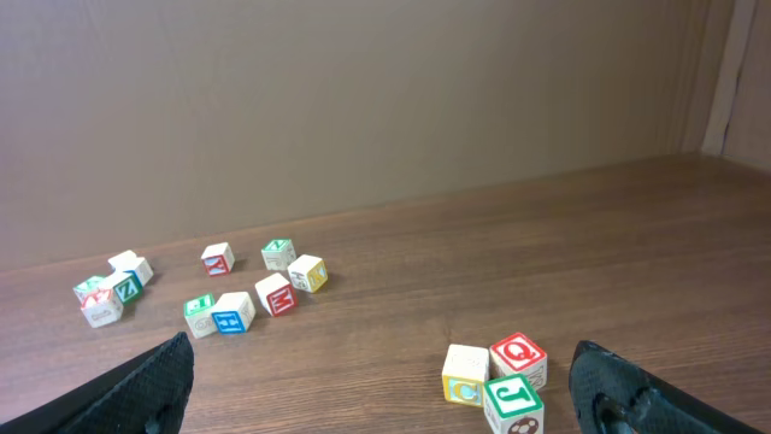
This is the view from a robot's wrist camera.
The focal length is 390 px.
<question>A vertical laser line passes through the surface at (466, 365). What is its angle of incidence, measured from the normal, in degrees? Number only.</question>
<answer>1</answer>
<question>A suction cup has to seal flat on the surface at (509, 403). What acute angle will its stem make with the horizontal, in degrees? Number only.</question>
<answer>85</answer>
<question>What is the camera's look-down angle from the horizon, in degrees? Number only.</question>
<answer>26</answer>
